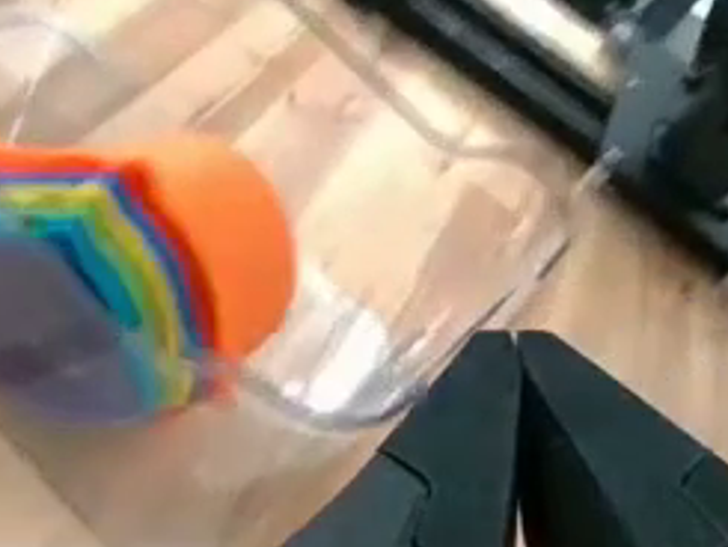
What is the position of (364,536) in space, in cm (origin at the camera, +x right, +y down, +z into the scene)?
(0.0, 1.7, 6.3)

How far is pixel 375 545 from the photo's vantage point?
61 mm

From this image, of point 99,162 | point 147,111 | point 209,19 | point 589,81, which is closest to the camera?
point 99,162

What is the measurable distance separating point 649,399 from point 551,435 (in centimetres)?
40.5

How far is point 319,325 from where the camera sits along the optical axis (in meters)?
0.39

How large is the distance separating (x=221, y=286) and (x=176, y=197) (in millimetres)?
28

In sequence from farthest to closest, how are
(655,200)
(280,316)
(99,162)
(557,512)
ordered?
(655,200), (280,316), (99,162), (557,512)

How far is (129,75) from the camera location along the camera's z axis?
0.43 m

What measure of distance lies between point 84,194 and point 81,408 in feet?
0.25

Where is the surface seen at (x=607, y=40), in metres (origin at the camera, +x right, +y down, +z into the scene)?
(0.180, -0.172, 0.689)

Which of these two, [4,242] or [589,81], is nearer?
[4,242]

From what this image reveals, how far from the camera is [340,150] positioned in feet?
1.55

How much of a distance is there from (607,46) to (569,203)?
7.74 inches

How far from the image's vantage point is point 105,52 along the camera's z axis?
435mm

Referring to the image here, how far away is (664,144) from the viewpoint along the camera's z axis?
1.870 ft

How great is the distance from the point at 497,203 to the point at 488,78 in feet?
0.35

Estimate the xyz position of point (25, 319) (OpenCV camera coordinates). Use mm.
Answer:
(-97, 13, 287)

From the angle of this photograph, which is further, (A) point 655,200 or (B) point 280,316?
(A) point 655,200

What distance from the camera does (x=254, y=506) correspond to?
326 millimetres

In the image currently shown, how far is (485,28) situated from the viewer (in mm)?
597

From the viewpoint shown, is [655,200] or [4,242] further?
[655,200]

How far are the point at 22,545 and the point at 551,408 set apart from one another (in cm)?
23.8

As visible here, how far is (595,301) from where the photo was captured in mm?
496
